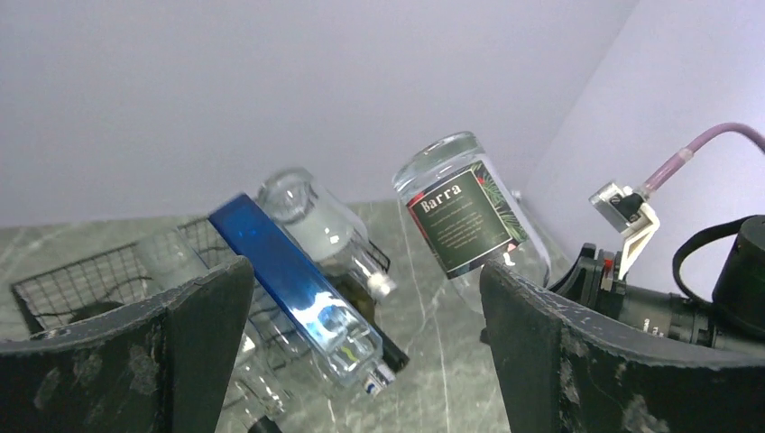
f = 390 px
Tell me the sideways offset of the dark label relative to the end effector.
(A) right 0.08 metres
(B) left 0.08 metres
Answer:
A
